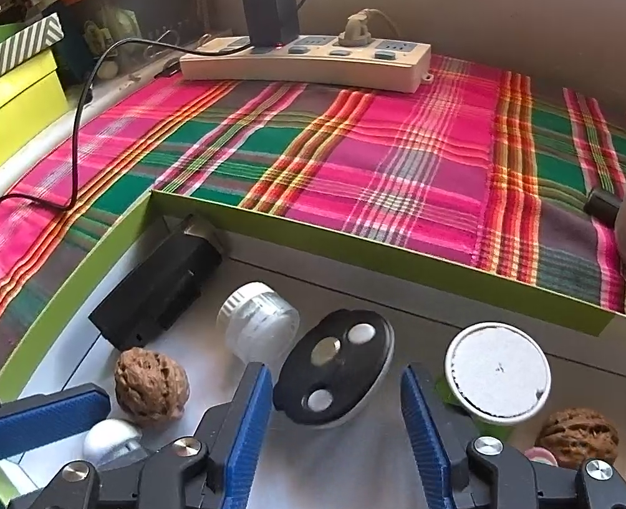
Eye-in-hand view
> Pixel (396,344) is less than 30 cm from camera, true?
yes
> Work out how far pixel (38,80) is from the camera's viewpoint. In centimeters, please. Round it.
34
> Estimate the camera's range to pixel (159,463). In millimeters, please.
70
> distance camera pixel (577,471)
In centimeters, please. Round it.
6
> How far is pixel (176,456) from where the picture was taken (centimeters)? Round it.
7
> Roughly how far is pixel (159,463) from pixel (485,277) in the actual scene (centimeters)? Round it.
11
